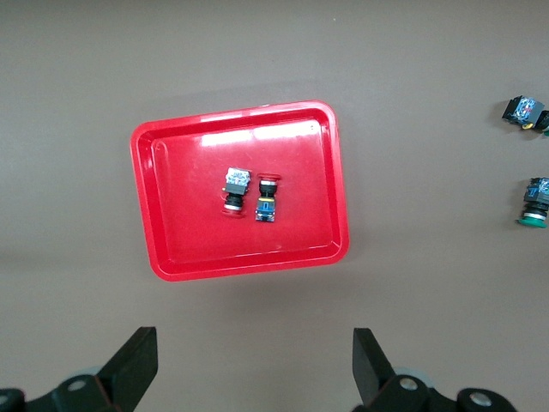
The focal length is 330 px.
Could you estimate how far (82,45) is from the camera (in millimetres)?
542

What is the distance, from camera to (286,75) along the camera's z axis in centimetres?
54.2

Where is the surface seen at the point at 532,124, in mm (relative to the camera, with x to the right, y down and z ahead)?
(411, -137, 531)

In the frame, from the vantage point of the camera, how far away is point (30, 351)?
0.62 m

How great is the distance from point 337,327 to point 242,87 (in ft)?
1.47

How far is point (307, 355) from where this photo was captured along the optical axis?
0.61m

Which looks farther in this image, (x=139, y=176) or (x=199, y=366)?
(x=199, y=366)

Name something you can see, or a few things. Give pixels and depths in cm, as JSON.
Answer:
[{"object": "red buttons", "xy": [235, 191], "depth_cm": 53.7}, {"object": "red tray", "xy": [171, 223], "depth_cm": 57.5}]

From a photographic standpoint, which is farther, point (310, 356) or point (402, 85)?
point (310, 356)

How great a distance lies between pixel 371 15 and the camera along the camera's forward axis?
526mm

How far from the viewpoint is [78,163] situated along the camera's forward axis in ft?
1.86

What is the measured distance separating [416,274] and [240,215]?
32.4 cm

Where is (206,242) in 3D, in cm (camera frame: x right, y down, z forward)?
(-12.3, 5.7, 57.9)

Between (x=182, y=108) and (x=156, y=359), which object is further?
(x=182, y=108)

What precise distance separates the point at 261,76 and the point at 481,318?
0.57 meters

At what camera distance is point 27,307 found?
0.61 m

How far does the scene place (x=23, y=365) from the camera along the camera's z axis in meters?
0.62

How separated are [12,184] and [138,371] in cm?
61.3
